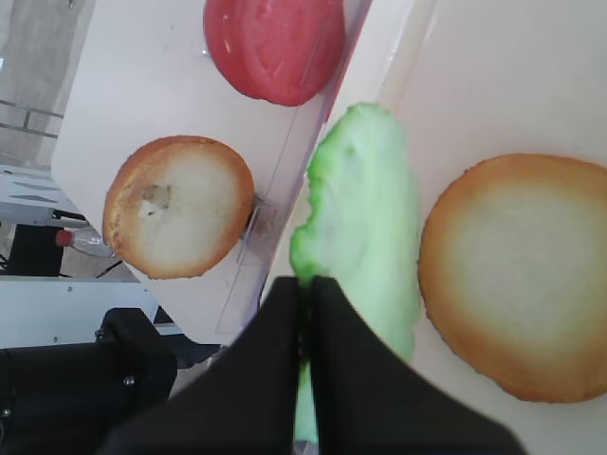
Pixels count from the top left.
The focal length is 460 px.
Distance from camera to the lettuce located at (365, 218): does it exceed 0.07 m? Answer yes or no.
yes
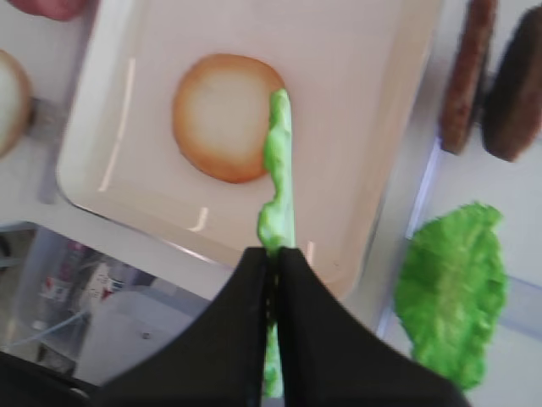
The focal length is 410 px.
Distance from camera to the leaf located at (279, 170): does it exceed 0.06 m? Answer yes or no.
yes
